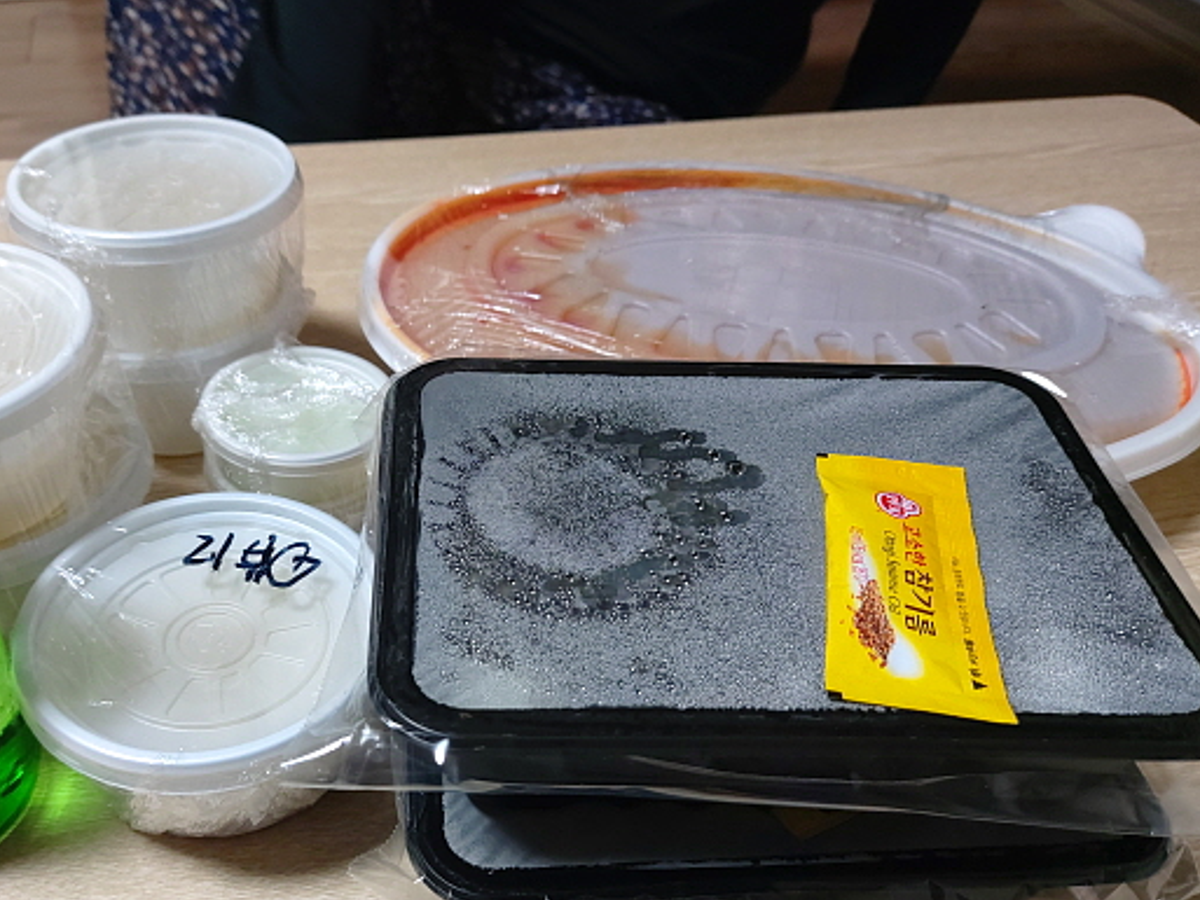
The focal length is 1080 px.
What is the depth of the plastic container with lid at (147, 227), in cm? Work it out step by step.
Edges: (9, 225), (303, 225)
True span: about 11.7 cm
Span in the image = 303 - 9 = 294 px
Distance from the camera = focal length * true span / span in the image = 1080 * 11.7 / 294 = 43.0 cm
